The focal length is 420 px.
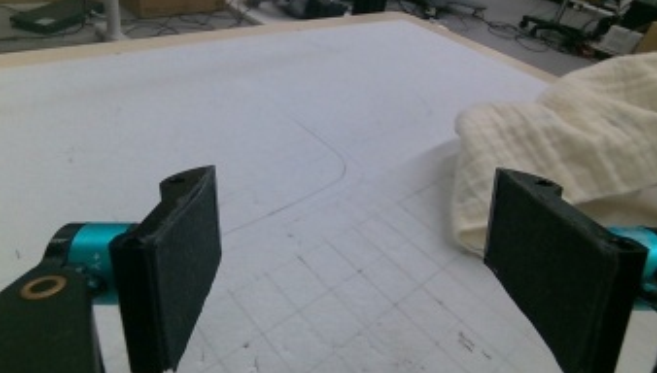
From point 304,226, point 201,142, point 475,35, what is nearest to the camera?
point 304,226

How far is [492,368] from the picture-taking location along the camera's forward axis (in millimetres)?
185

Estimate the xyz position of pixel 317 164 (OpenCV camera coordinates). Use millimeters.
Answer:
(-7, -15, 280)

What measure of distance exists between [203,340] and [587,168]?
23.2cm

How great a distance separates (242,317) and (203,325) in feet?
0.05

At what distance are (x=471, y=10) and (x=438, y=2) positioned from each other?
366 mm

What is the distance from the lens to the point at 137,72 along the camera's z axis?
1.086 ft

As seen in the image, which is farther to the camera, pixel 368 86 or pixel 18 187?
pixel 368 86

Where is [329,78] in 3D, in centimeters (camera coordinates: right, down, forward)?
(0.0, -10.2, 39.3)

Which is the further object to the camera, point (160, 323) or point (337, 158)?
point (337, 158)

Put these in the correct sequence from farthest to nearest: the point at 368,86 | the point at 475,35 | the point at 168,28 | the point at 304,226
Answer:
1. the point at 475,35
2. the point at 168,28
3. the point at 368,86
4. the point at 304,226

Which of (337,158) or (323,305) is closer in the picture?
(323,305)

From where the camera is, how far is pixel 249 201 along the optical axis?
237mm

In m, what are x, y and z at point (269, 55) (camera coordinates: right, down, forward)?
(-0.059, -0.130, 0.410)

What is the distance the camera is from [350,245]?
0.23m

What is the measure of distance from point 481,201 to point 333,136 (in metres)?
0.12

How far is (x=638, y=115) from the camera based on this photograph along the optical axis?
258 millimetres

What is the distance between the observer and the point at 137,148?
25.4 cm

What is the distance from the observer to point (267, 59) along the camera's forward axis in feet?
1.31

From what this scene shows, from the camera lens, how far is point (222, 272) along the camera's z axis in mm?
195

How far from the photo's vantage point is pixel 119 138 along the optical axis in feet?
0.85

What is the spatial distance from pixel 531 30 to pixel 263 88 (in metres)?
3.49

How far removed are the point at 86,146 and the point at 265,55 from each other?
0.21m
